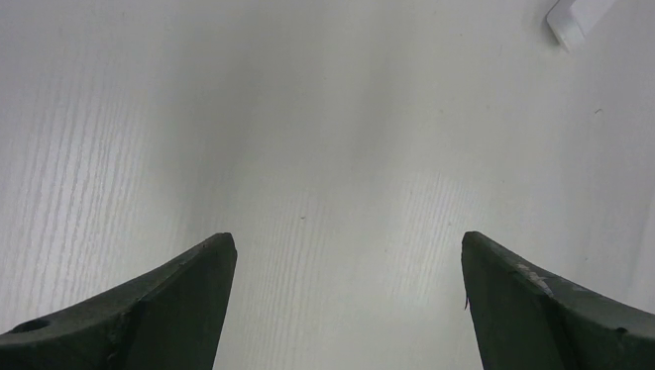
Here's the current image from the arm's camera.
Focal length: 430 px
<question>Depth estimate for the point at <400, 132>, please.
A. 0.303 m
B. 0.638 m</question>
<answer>A. 0.303 m</answer>
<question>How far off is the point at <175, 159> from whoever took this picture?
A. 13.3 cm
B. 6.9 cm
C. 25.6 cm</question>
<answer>C. 25.6 cm</answer>
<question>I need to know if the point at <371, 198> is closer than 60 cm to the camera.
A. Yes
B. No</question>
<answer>A. Yes</answer>
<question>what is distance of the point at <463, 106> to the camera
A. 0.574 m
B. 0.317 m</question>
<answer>B. 0.317 m</answer>
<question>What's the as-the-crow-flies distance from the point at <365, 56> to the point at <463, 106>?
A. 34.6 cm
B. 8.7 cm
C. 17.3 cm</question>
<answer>B. 8.7 cm</answer>
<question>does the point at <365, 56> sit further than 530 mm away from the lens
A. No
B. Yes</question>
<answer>A. No</answer>
